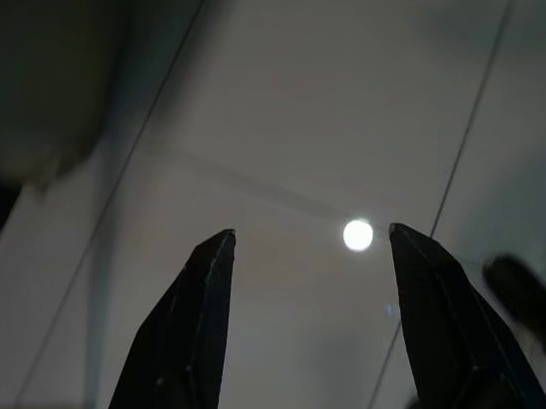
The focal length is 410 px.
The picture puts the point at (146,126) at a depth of 81.5 cm.
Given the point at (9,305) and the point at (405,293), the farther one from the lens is the point at (9,305).
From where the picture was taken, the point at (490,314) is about 7.6 cm away.
